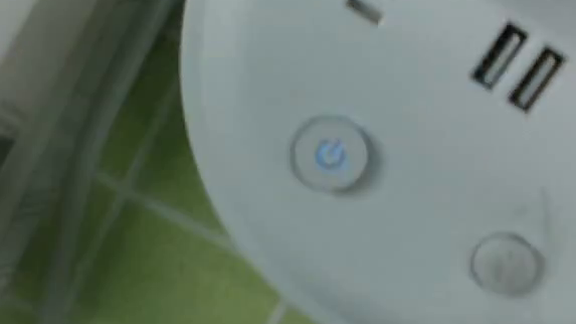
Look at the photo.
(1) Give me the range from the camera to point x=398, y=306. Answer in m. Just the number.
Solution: 0.19
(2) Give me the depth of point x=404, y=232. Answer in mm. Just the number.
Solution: 186
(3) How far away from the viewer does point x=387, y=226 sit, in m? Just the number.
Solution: 0.19
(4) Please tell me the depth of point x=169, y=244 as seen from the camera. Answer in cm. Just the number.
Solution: 22
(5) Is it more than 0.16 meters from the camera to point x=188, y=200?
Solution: yes
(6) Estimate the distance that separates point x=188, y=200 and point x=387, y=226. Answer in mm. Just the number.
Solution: 56
